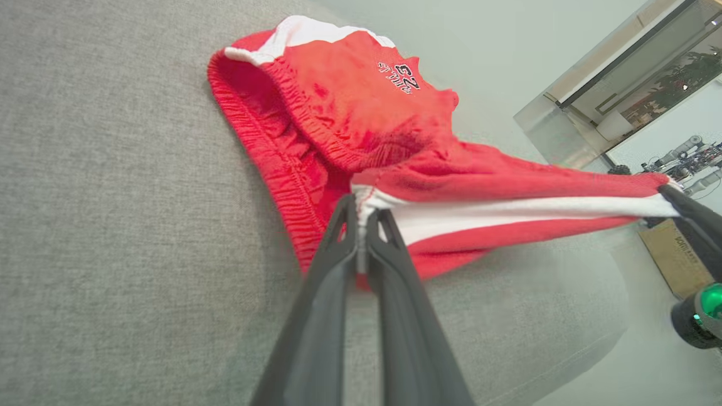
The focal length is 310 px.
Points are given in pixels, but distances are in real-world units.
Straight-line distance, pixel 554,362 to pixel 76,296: 35cm.
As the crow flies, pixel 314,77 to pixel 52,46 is 14cm.
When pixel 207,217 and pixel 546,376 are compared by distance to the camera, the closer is pixel 207,217.
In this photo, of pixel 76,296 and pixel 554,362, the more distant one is pixel 554,362.
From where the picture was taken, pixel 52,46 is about 13cm away.
